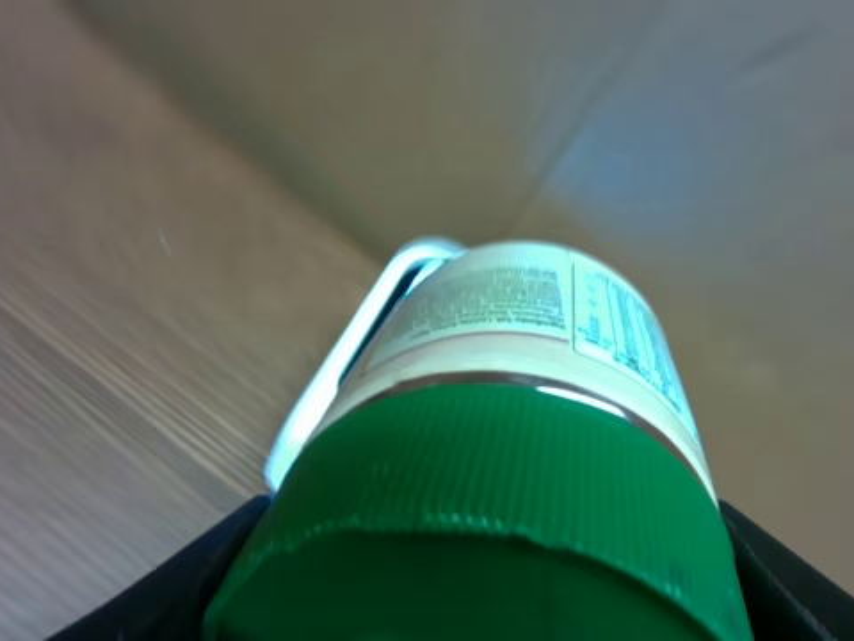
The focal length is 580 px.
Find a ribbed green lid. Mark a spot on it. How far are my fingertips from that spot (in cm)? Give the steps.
Where the fingertips would meet: pixel (491, 530), depth ≈ 9.5 cm
Ribbed green lid: pixel (488, 515), depth ≈ 5.5 cm
Ahead = object depth − fingertip depth = 5.5 − 9.5 = -4.0 cm
Right of the fingertips ≈ 0.0 cm
Down from the fingertips ≈ -1.6 cm
Total distance = √(ahead² + right² + down²) = √((-4.0)² + 0.0² + (-1.6)²) = 4.3 cm
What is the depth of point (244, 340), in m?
0.306
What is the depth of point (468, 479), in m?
0.059
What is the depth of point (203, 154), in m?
0.363
